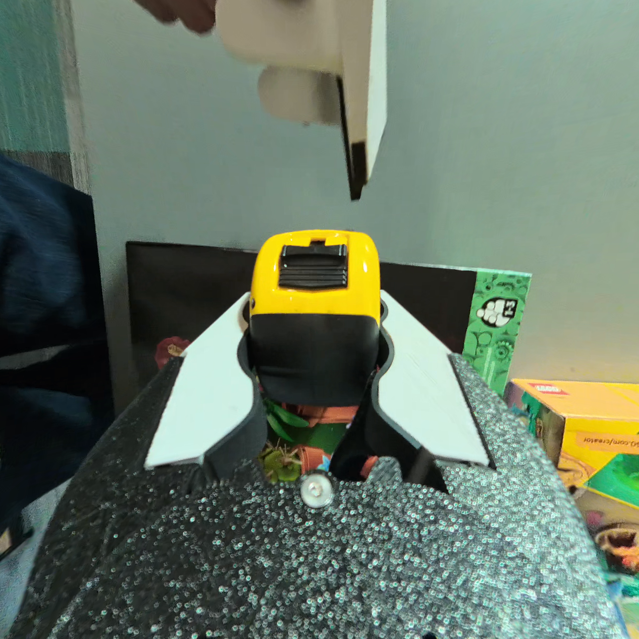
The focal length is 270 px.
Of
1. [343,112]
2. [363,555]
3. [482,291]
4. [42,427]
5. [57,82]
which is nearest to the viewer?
[363,555]

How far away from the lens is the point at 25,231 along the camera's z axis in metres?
0.24

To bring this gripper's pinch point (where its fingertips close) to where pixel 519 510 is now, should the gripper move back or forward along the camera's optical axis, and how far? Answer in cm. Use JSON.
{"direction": "back", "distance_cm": 10.0}

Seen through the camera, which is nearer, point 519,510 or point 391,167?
point 519,510

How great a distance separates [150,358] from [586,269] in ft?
1.10

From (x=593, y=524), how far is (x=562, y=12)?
34.6 centimetres

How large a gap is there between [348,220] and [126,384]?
0.26 meters

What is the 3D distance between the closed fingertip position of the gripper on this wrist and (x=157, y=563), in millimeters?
125

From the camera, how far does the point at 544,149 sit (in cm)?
19.6

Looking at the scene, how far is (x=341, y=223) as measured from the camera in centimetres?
21.9

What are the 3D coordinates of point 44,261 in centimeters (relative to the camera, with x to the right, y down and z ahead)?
(-25.6, -5.4, 24.9)

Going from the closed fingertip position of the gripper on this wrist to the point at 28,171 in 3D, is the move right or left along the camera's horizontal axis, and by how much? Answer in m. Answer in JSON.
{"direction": "left", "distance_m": 0.288}

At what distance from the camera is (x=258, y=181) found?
0.22 meters

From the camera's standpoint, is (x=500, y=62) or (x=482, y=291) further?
(x=500, y=62)

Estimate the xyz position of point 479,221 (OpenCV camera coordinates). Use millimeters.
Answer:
(125, -76, 209)

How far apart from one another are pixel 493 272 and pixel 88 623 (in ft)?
0.65

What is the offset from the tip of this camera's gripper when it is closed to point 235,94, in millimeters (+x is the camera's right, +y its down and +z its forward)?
(-64, -159, 55)

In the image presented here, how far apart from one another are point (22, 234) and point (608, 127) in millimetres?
474

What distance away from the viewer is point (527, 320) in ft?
0.72

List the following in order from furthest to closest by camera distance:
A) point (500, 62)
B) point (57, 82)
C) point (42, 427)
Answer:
point (57, 82) → point (42, 427) → point (500, 62)

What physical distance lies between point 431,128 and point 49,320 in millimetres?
382

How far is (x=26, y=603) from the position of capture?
41mm

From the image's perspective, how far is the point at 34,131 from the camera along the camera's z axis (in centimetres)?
92.0

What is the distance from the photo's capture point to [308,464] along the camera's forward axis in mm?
195

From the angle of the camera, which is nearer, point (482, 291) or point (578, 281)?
point (482, 291)

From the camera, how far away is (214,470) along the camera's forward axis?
0.06 metres

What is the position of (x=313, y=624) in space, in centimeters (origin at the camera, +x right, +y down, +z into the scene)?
(-0.1, 4.2, 3.7)
